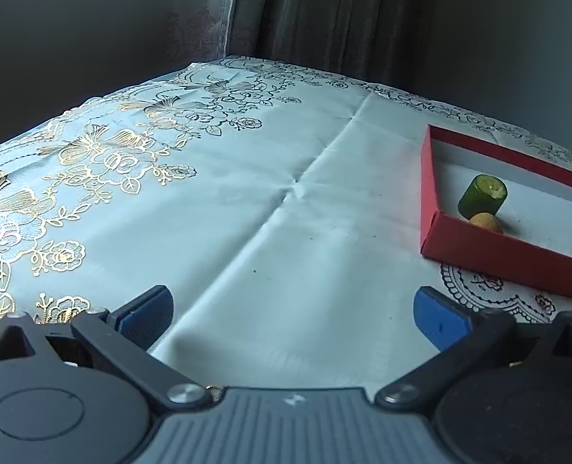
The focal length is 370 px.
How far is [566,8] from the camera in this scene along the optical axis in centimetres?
72.7

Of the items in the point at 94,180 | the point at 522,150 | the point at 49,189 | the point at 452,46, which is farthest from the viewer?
the point at 452,46

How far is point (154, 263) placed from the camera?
19.2 cm

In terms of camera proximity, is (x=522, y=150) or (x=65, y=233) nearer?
(x=65, y=233)

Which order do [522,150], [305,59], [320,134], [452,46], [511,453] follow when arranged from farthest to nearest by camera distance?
[452,46], [305,59], [522,150], [320,134], [511,453]

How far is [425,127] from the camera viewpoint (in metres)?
0.439

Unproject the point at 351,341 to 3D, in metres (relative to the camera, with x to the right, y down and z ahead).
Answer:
(0.031, 0.053, 0.169)

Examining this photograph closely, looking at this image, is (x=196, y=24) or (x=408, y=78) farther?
(x=408, y=78)

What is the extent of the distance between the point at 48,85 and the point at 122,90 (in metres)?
0.350

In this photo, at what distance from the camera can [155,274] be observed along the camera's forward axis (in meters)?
0.185

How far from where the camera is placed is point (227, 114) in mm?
381

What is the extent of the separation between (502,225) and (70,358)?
30.6 cm

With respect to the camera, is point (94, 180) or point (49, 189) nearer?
point (49, 189)

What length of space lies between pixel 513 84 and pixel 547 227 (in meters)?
0.989

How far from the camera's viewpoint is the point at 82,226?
0.205 meters

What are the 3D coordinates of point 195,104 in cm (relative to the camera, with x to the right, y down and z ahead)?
(-10.5, -14.5, 39.5)

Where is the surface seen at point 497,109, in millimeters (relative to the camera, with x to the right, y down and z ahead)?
(726, -409, 1050)

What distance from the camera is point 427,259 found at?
8.96 inches

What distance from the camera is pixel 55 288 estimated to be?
0.162 m

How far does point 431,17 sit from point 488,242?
123.0 cm

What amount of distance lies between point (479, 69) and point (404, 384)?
1.303m

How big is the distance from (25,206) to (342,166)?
0.258 meters

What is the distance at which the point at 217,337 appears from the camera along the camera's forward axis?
0.527ft
